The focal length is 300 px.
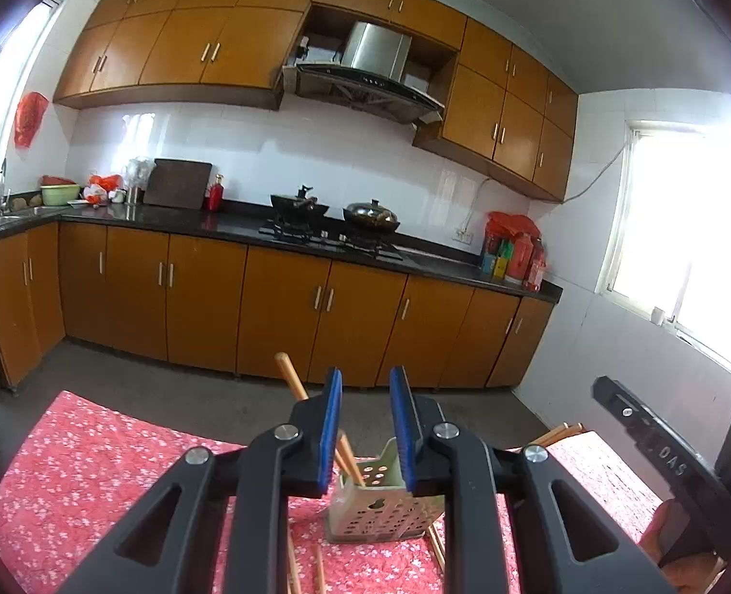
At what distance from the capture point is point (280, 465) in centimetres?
6.3

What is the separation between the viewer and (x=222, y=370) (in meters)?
1.358

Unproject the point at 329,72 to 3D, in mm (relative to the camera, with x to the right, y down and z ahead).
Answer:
(-173, -1072, 1109)

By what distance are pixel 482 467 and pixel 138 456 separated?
0.427 meters

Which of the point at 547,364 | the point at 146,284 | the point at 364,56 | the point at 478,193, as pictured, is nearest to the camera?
the point at 146,284

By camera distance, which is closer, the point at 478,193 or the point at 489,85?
the point at 489,85

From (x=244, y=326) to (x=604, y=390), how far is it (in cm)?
137.1

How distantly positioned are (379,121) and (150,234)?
146.6 cm

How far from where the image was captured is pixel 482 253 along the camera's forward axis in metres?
2.053

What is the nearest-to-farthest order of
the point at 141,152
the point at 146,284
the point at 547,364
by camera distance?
the point at 146,284 < the point at 141,152 < the point at 547,364

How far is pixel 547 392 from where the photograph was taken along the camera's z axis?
167.1 centimetres

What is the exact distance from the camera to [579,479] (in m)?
0.407

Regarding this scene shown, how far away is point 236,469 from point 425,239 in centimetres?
201.7

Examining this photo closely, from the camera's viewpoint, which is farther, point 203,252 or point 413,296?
point 413,296

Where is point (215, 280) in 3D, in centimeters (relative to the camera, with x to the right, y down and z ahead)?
(-66.6, -7.8, 119.9)

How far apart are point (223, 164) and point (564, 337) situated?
242.6 centimetres

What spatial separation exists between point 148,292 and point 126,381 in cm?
47.4

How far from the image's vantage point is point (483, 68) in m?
1.300

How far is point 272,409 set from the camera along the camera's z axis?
130.0 centimetres

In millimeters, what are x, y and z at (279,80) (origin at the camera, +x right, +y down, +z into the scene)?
(-436, -1097, 1160)

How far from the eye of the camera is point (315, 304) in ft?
4.445

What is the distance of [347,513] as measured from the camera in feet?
0.765

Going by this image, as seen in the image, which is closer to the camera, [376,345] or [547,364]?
[376,345]
